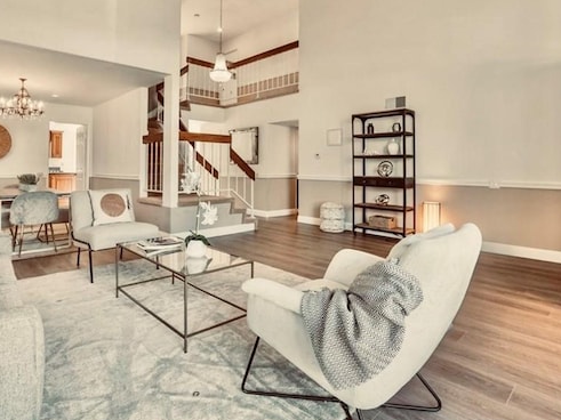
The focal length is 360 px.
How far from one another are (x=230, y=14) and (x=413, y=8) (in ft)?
14.5

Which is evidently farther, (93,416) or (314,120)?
(314,120)

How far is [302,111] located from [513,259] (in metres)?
4.27

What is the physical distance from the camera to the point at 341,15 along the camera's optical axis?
6.33 meters

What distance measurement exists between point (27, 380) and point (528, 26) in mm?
5848

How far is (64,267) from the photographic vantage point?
389 centimetres

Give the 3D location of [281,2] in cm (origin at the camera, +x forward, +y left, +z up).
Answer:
(776, -1, 448)

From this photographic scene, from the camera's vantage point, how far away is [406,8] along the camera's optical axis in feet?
18.3

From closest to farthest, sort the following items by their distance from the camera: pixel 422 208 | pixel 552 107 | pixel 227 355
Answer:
pixel 227 355 < pixel 552 107 < pixel 422 208

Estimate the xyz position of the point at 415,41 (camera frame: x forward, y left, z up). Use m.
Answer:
(5.49, -2.01, 2.53)

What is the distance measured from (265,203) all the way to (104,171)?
3498mm

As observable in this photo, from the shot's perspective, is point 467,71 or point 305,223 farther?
point 305,223

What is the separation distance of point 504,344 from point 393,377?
1490 mm

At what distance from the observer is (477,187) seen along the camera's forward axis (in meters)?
5.05

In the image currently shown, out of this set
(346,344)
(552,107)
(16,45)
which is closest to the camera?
(346,344)

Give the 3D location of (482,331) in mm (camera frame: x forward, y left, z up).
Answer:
(2598, -1407, -849)

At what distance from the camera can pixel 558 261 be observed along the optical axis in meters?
4.46

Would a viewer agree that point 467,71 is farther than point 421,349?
Yes

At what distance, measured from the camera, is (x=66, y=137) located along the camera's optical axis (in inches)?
399

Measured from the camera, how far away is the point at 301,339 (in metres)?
1.47

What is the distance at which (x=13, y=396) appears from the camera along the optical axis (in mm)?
1191

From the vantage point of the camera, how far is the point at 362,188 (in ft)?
20.7

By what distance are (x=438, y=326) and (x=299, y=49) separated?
6580mm
